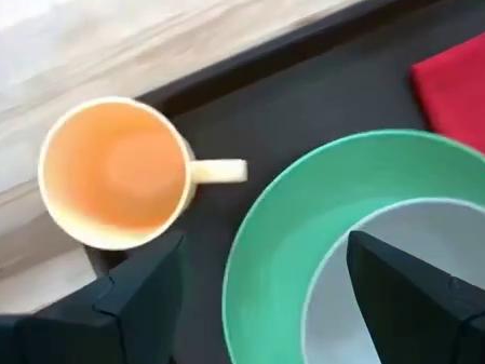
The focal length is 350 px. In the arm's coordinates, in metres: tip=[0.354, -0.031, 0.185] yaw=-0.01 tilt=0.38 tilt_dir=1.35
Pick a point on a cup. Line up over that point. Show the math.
Cup: at (122, 173)
Spot straight below the gripper: (236, 217)
Error right in the picture ≈ -0.091 m
Error up in the picture ≈ 0.036 m
Picture right, in the arm's axes = (cos(yaw), sin(yaw)) = (cos(-0.01), sin(-0.01)) = (1.000, -0.010)
Picture up, in the arm's axes = (-sin(yaw), cos(yaw)) = (0.010, 1.000)
Move = error right · picture right + error up · picture up = -0.091 · (1.000, -0.010) + 0.036 · (0.010, 1.000) = (-0.091, 0.037) m
New position = tip + move = (0.354, -0.031) + (-0.091, 0.037) = (0.263, 0.006) m
Distance to move = √((-0.091)² + 0.037²) = 0.098 m
Lined up before the move (within 0.02 m)? 0.098 ≥ 0.02, so no
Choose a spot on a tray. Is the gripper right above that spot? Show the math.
Tray: at (336, 63)
Spot straight below the gripper: (236, 217)
Error right in the picture ≈ 0.081 m
Error up in the picture ≈ 0.127 m
Picture right, in the arm's axes = (cos(yaw), sin(yaw)) = (cos(-0.01), sin(-0.01)) = (1.000, -0.010)
Picture up, in the arm's axes = (-sin(yaw), cos(yaw)) = (0.010, 1.000)
Move = error right · picture right + error up · picture up = 0.081 · (1.000, -0.010) + 0.127 · (0.010, 1.000) = (0.082, 0.126) m
New position = tip + move = (0.354, -0.031) + (0.082, 0.126) = (0.436, 0.095) m
Distance to move = √(0.082² + 0.126²) = 0.150 m
Lined up (within 0.02 m)? 0.150 ≥ 0.02, so no
